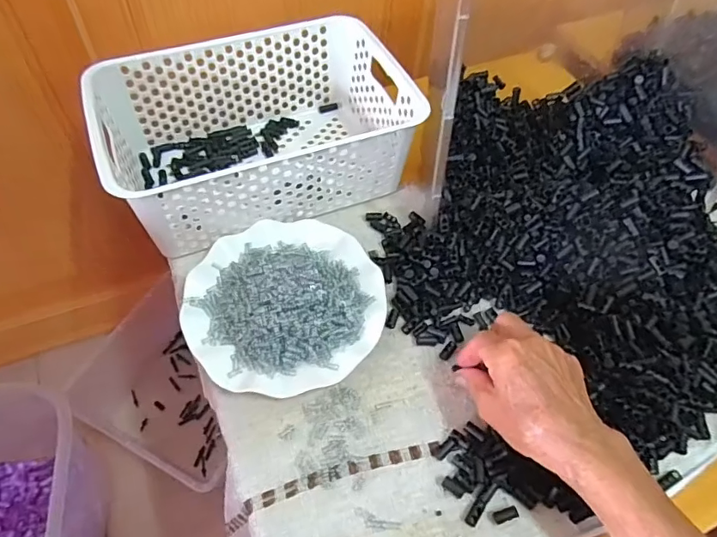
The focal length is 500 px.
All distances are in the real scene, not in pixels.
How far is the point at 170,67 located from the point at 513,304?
438 mm

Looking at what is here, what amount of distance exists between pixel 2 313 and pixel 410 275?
0.79 meters

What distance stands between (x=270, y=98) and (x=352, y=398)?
381 millimetres

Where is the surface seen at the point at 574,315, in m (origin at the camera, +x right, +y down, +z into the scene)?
(0.199, 0.043, 0.469)

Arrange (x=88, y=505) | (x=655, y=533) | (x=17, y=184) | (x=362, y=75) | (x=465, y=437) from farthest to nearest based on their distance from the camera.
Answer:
1. (x=88, y=505)
2. (x=17, y=184)
3. (x=362, y=75)
4. (x=465, y=437)
5. (x=655, y=533)

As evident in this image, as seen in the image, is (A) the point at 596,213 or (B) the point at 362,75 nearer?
(A) the point at 596,213

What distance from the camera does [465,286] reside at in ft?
1.59

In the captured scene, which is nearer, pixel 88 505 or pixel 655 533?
pixel 655 533

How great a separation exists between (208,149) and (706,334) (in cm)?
55.2

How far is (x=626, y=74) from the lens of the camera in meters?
0.55

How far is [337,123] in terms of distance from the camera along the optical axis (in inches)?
24.99

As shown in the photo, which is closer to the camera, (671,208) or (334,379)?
(334,379)

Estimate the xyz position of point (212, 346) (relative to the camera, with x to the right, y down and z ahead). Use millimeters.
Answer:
(-129, 69, 437)

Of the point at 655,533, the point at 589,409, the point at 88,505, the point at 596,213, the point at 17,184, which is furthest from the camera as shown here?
the point at 88,505

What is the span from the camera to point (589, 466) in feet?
1.08

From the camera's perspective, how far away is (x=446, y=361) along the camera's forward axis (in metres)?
0.46

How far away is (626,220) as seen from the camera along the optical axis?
47.3 cm

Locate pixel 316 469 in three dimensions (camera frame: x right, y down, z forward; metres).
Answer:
(-0.034, 0.161, 0.398)

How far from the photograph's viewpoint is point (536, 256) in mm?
489

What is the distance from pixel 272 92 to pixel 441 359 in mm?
377

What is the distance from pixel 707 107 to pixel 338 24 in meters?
0.47

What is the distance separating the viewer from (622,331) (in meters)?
0.45

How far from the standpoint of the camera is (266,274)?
1.465 feet
